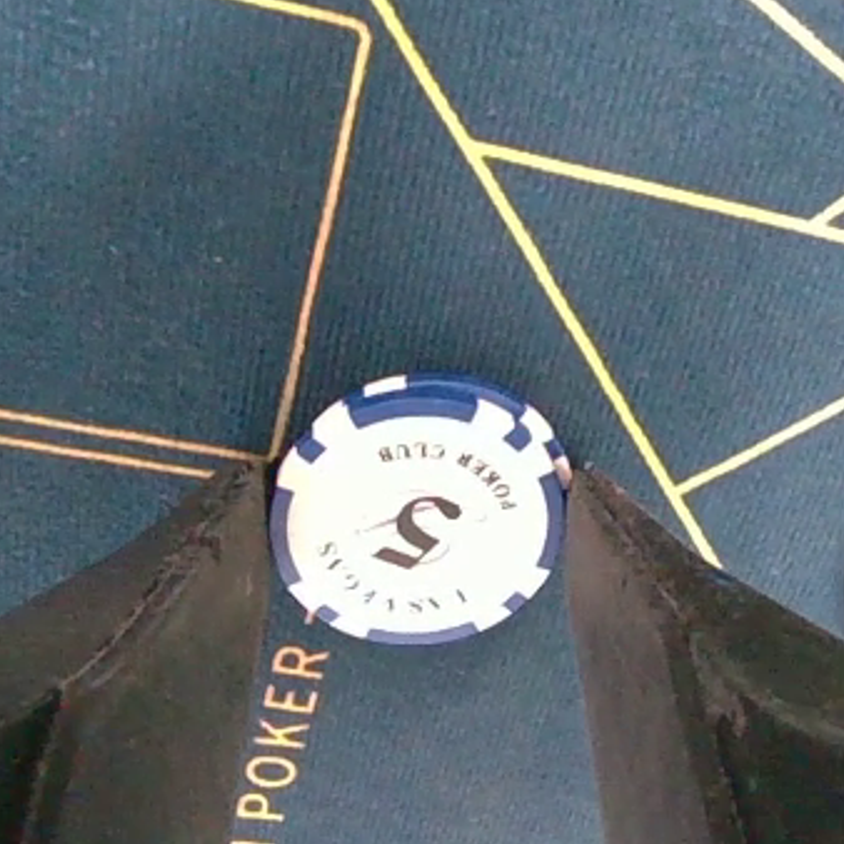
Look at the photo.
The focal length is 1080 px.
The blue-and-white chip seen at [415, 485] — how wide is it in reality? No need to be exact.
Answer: 4 centimeters
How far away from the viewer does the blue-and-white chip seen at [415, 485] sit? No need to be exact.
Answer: 14 centimeters
